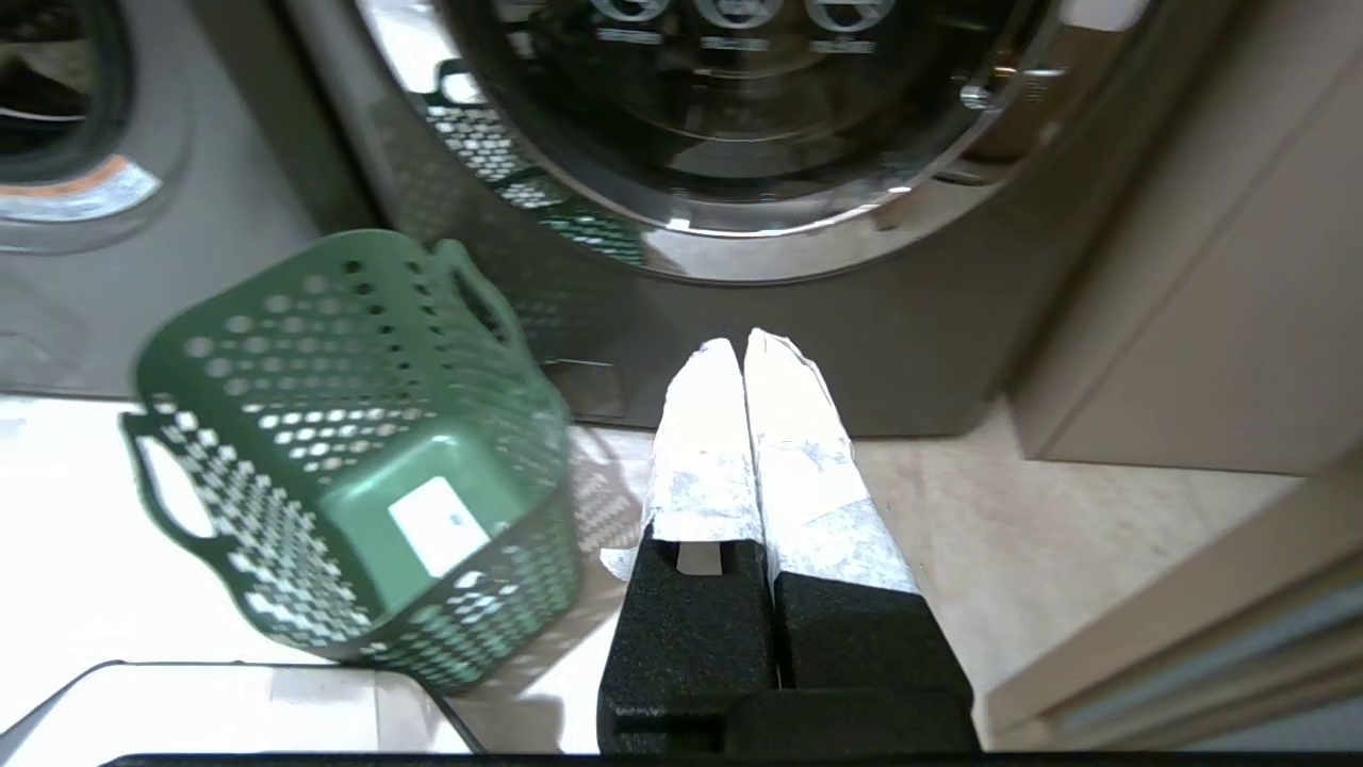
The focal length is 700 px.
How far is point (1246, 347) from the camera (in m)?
0.67
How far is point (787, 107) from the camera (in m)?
0.52
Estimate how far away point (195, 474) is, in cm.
56.0
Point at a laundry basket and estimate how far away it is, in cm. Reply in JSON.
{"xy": [350, 447], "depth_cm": 82.3}
